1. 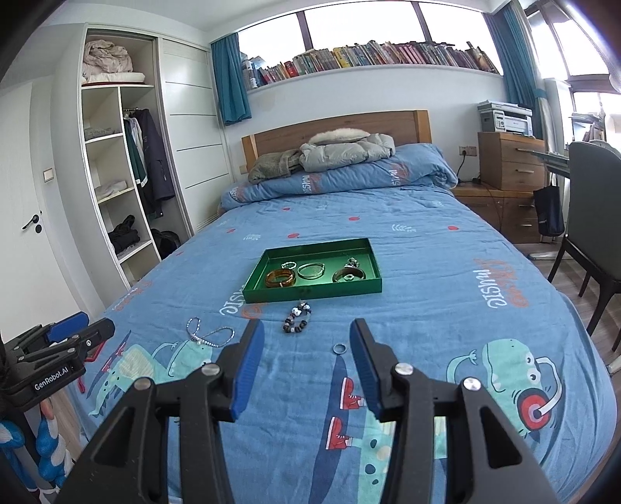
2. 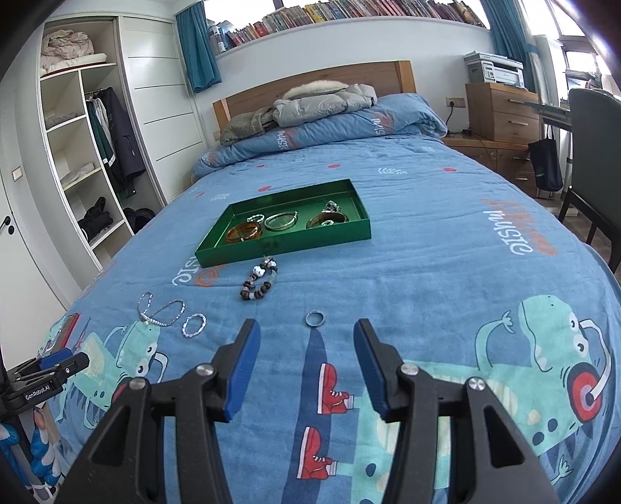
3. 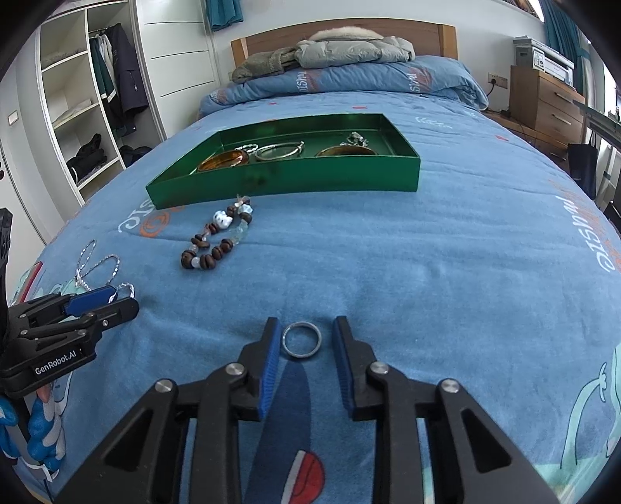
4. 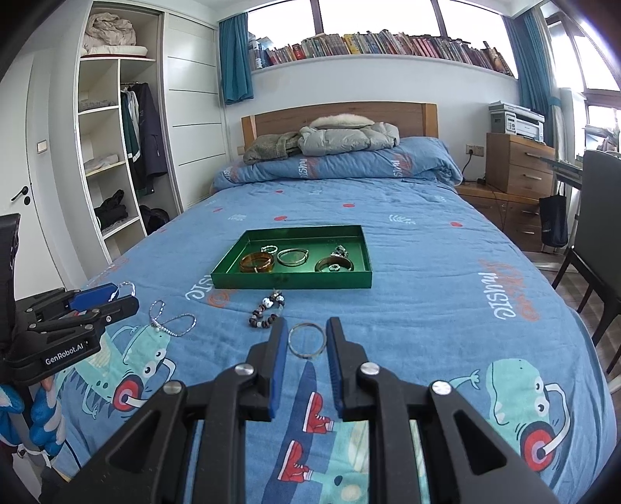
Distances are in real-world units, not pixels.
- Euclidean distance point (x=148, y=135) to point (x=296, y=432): 1712mm
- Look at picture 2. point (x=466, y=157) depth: 707mm
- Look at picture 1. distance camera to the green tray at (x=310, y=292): 491mm
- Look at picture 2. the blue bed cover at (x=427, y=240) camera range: 324mm
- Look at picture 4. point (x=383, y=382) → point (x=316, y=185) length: 1190mm
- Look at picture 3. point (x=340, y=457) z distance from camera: 73mm
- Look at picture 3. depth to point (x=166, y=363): 114mm
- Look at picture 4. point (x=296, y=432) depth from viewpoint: 204mm
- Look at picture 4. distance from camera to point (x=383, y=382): 68mm
